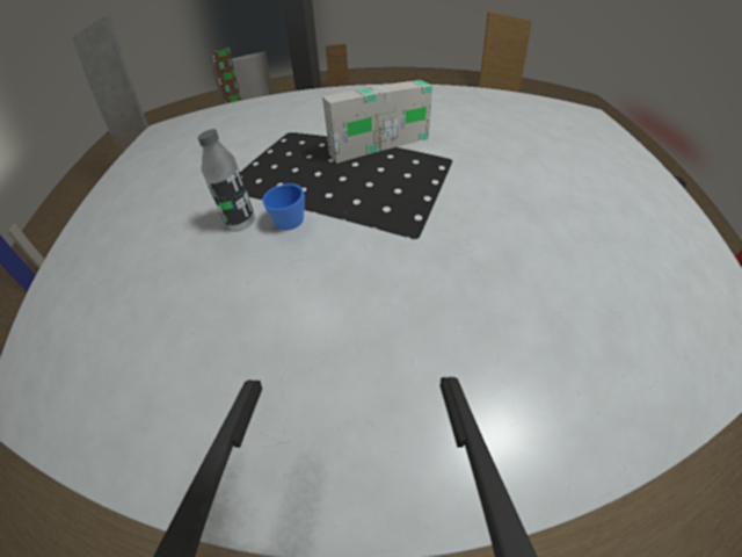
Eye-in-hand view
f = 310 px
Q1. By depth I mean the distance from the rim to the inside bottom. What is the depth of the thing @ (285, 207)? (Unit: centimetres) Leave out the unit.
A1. 4.7

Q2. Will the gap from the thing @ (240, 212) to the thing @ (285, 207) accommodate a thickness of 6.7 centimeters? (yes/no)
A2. No.

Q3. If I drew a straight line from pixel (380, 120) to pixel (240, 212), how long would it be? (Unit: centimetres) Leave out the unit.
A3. 32.7

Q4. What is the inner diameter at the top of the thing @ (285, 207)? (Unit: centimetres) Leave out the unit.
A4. 6.0

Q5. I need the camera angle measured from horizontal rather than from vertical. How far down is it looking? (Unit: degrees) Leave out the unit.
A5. 53

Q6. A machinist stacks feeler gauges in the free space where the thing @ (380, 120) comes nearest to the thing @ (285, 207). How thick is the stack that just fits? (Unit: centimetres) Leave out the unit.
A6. 14.9

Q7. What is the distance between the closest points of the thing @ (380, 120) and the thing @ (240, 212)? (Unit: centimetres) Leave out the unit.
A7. 19.9

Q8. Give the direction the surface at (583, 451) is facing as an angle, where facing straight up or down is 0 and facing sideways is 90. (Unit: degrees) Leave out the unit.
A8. 0

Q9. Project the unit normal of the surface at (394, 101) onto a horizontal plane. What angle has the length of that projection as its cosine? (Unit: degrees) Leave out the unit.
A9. 0

